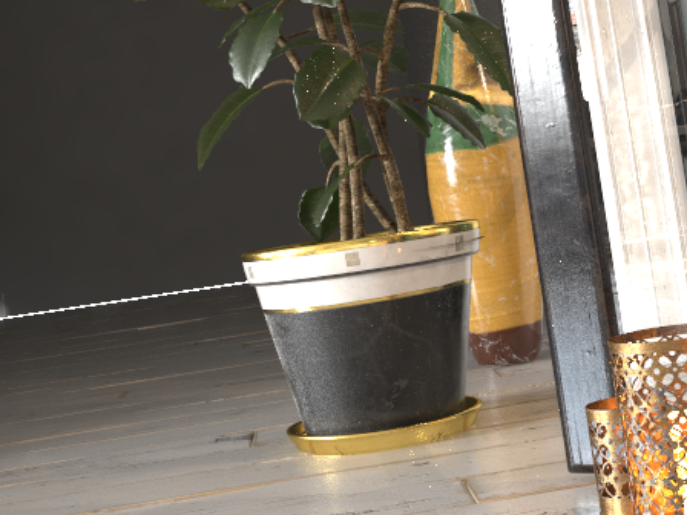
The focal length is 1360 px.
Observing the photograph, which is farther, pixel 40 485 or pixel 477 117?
pixel 477 117

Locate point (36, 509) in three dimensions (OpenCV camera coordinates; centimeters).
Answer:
(-41, 33, 188)

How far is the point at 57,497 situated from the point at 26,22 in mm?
6830

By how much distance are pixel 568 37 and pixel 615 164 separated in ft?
0.49

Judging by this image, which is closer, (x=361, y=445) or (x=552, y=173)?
(x=552, y=173)

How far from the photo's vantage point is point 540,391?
2230 mm

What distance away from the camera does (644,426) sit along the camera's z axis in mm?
1249

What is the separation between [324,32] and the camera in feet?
6.64

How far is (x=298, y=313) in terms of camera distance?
1.92 metres

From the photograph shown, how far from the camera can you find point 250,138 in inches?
332

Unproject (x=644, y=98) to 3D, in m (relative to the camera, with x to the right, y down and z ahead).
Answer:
(0.32, -0.17, 1.42)

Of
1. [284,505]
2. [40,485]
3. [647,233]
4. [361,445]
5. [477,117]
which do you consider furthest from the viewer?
[477,117]

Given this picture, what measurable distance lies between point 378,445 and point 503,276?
28.6 inches

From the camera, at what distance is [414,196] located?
8.47m

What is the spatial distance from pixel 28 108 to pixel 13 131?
0.17 metres

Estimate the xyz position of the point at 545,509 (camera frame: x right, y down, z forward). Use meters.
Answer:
(0.21, 0.26, 1.43)

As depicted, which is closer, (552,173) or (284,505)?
(552,173)

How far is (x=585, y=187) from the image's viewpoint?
1.47 metres

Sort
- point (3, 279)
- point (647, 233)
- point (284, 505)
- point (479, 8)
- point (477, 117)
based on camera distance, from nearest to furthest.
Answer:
point (647, 233)
point (284, 505)
point (477, 117)
point (479, 8)
point (3, 279)

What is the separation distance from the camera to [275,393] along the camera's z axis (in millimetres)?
2746

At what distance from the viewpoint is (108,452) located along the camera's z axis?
7.50ft

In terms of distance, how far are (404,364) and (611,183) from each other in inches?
21.6

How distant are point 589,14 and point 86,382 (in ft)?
7.76
